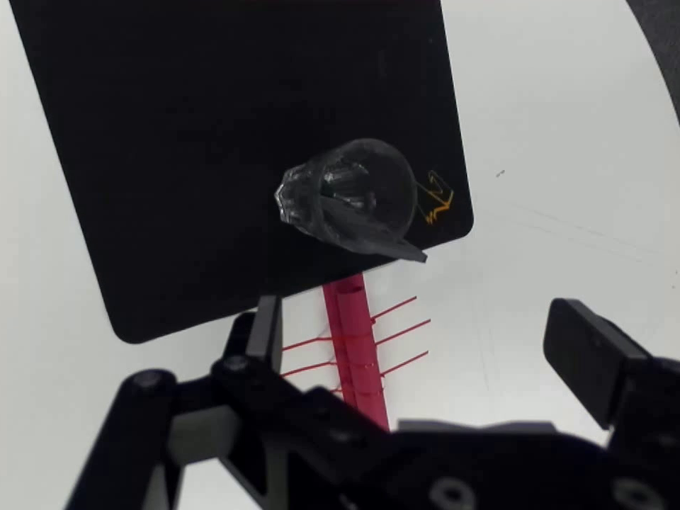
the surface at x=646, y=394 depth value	0.103 metres
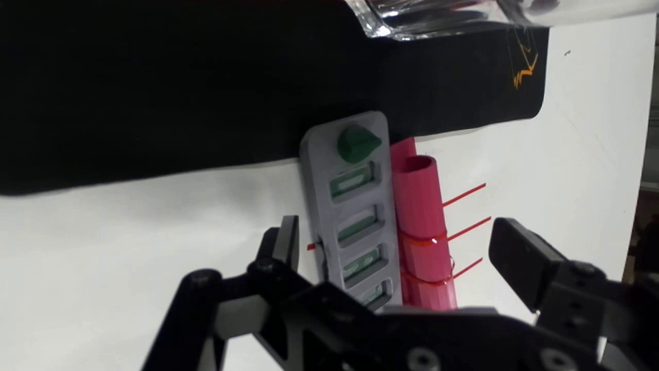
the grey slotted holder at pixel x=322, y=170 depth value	0.159 metres
